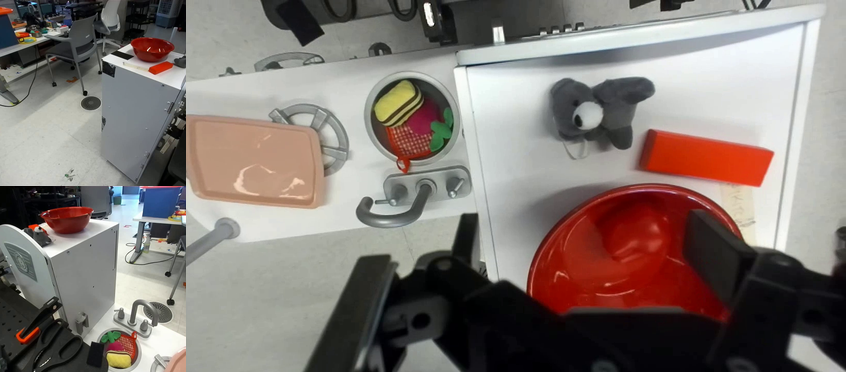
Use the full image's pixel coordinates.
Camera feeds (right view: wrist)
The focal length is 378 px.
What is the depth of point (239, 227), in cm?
69.4
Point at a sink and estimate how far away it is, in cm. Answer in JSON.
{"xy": [369, 117], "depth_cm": 64.0}
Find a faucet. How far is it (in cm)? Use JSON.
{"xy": [418, 201], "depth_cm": 60.0}
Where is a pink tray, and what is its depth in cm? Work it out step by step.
Location: (253, 160)
Opposite edges: (249, 204), (258, 120)
Size in pixels = sqrt((258 - 249)**2 + (204 - 120)**2) = 84 px
True size ~ 14.8 cm
Depth = focal length * true size / size in pixels = 378 * 14.8 / 84 = 66.6 cm
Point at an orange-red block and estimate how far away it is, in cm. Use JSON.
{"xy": [706, 158], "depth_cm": 27.9}
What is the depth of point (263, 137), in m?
0.62
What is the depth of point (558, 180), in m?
0.30
